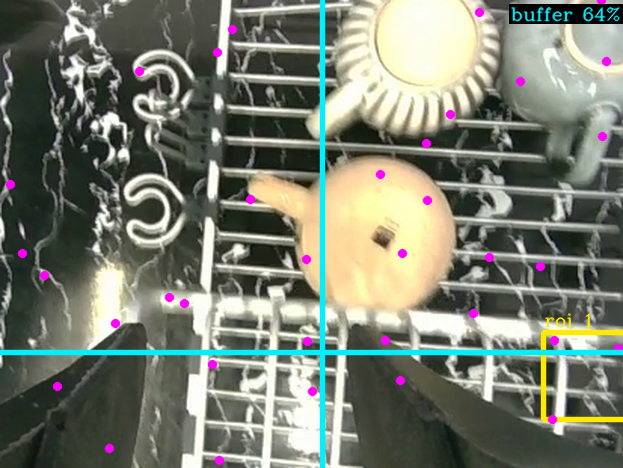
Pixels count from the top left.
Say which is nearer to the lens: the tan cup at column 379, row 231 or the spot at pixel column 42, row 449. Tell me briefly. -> Should be the spot at pixel column 42, row 449.
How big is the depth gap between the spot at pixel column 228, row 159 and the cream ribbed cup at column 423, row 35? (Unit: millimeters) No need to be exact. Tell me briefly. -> By about 120mm.
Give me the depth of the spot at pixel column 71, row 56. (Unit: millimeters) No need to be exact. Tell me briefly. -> The spot at pixel column 71, row 56 sits about 483mm away.
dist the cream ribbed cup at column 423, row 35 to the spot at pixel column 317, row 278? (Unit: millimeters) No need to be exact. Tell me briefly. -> The distance is about 157mm.
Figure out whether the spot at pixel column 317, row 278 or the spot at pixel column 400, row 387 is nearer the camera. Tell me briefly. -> Going with the spot at pixel column 400, row 387.
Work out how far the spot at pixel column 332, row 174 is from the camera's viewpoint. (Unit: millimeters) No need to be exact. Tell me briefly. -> 374mm from the camera.
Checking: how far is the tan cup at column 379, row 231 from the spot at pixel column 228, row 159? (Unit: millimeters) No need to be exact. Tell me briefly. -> My estimate is 181mm.
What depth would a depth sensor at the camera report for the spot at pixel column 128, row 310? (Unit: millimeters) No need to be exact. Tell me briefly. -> Somewhere near 476mm.
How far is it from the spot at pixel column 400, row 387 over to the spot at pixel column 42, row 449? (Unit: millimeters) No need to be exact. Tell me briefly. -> Roughly 57mm in a straight line.
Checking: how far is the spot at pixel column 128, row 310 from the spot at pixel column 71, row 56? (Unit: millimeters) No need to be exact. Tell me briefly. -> Straight line: 218mm.
